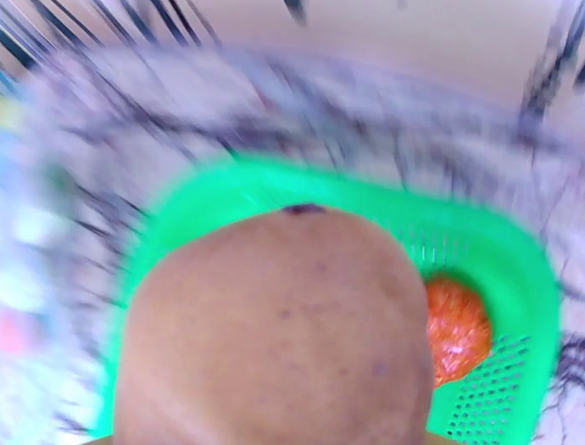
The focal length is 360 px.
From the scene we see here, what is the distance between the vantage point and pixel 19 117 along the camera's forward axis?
40.4cm

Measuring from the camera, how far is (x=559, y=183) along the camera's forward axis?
255 mm

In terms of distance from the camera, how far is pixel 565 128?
260 mm

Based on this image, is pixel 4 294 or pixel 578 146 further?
pixel 4 294

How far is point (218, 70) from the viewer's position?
332 mm

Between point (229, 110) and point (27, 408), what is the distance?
434mm

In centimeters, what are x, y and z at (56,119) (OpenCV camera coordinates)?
(-31.1, -14.0, 37.7)

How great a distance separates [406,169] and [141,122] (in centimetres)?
26.5

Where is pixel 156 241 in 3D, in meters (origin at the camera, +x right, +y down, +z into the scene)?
(-0.086, 0.011, 0.214)

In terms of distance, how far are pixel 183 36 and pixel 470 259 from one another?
14.36 inches

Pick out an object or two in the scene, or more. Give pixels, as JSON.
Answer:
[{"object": "tan potato", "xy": [274, 355]}]

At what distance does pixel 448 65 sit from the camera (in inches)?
11.32

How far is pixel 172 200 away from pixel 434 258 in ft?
0.56

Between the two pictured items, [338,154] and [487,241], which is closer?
[487,241]

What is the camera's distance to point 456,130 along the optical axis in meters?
0.28

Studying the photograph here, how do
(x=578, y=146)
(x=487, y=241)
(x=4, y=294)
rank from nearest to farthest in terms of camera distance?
(x=487, y=241)
(x=578, y=146)
(x=4, y=294)

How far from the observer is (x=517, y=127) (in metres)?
0.27

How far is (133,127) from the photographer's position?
0.34 metres
